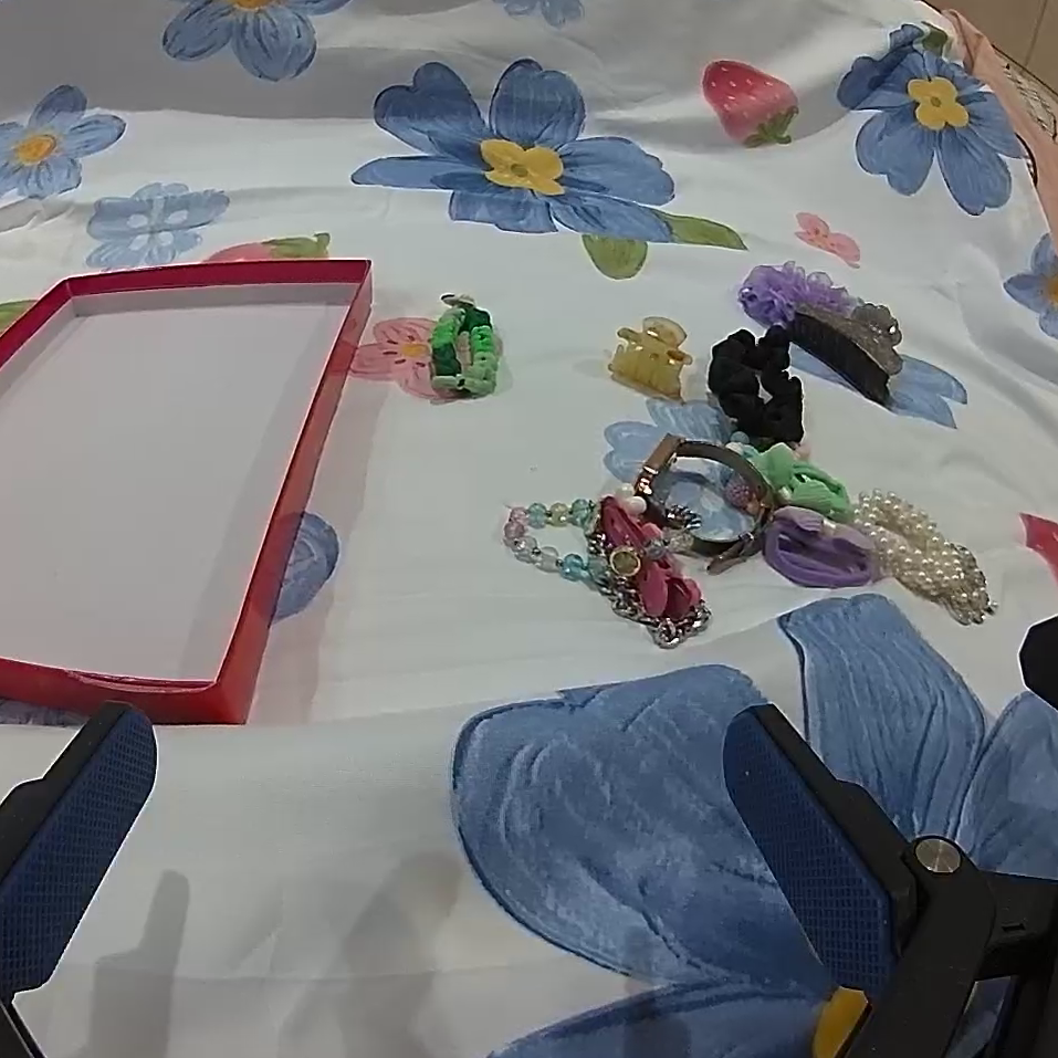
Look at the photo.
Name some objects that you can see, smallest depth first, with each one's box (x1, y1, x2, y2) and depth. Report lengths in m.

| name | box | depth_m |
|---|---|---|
| beaded bracelet | [503, 496, 710, 648] | 0.241 |
| purple scrunchie | [762, 506, 879, 589] | 0.257 |
| brown strap watch | [633, 434, 775, 573] | 0.258 |
| beaded bracelet | [853, 491, 995, 625] | 0.270 |
| green scrunchie | [735, 442, 853, 523] | 0.275 |
| black scrunchie | [708, 327, 804, 450] | 0.322 |
| beaded bracelet | [429, 295, 500, 396] | 0.342 |
| black hair clip | [789, 303, 902, 406] | 0.364 |
| purple scrunchie | [737, 261, 859, 327] | 0.416 |

